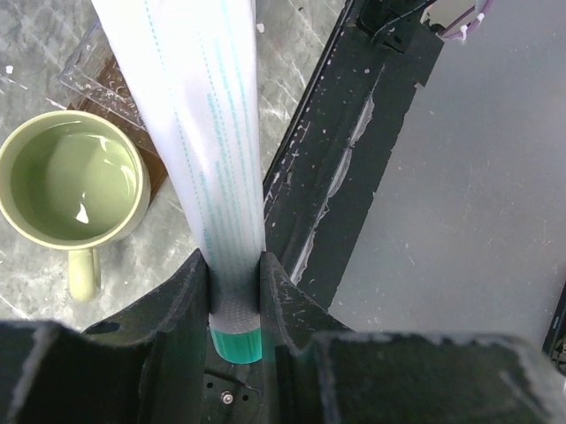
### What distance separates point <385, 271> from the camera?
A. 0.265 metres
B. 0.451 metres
B

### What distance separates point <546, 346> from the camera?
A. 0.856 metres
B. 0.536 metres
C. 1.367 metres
B

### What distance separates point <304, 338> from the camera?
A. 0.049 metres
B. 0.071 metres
B

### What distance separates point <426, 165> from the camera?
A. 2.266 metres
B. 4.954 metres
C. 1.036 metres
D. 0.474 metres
D

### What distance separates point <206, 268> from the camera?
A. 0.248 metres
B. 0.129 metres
B

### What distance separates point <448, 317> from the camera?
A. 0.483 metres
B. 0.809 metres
A

